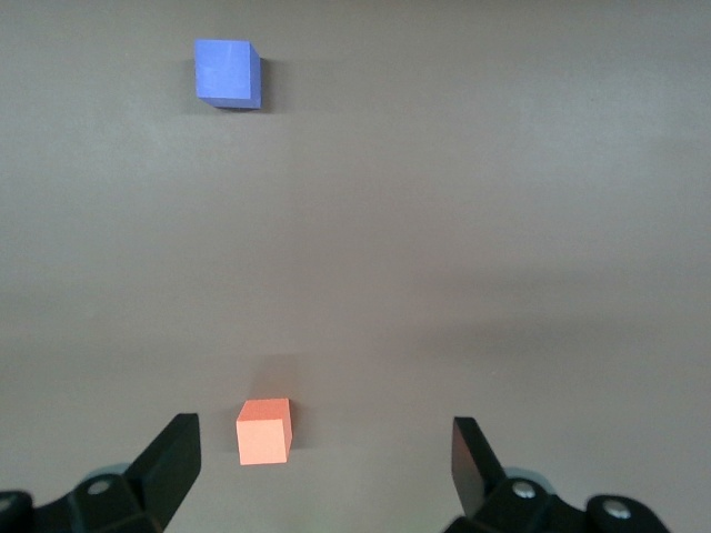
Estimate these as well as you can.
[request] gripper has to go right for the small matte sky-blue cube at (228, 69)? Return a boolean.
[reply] False
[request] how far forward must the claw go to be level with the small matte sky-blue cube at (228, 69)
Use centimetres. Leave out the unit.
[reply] 33
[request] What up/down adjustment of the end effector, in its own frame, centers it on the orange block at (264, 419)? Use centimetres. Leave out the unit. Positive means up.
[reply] -18
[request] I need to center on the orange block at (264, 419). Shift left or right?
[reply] left
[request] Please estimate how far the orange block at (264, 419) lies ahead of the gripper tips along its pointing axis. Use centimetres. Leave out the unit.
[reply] 37
